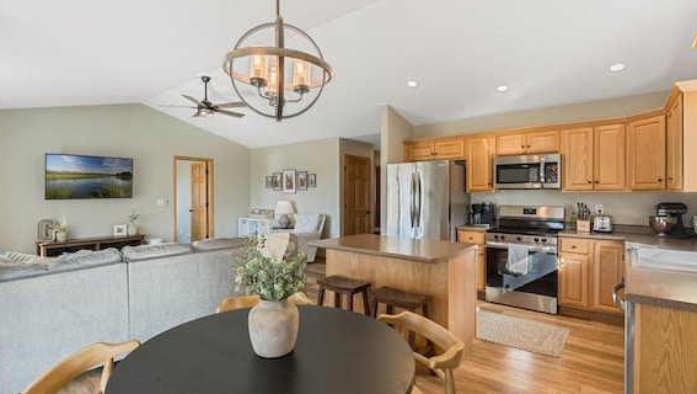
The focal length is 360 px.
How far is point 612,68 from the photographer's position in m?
3.53

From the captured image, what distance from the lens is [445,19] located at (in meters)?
3.16

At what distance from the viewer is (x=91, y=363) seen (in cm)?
141

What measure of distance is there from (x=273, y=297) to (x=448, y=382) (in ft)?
2.52

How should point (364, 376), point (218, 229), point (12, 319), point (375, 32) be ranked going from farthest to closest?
1. point (218, 229)
2. point (375, 32)
3. point (12, 319)
4. point (364, 376)

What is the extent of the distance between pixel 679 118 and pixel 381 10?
2596mm

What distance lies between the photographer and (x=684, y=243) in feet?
10.4

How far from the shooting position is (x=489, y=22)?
10.3 ft

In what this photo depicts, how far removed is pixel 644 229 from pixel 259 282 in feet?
14.4

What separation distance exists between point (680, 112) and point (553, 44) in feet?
3.74

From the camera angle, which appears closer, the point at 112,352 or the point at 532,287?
the point at 112,352

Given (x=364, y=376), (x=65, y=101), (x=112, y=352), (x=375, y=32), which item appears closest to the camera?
(x=364, y=376)

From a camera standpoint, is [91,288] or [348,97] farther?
[348,97]

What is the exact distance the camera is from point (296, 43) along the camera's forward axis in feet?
12.1

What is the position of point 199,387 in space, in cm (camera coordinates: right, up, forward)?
(-46, -58, 111)

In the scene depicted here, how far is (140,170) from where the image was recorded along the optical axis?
6.65 m

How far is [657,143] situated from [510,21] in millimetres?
1900

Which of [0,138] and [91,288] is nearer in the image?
[91,288]

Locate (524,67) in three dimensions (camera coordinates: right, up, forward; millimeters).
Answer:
(1824, 1348, 3705)

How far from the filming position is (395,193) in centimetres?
490

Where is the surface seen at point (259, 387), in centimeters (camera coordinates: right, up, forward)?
(-27, -59, 112)

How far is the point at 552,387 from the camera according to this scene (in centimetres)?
255

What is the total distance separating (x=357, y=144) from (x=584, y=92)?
416 cm
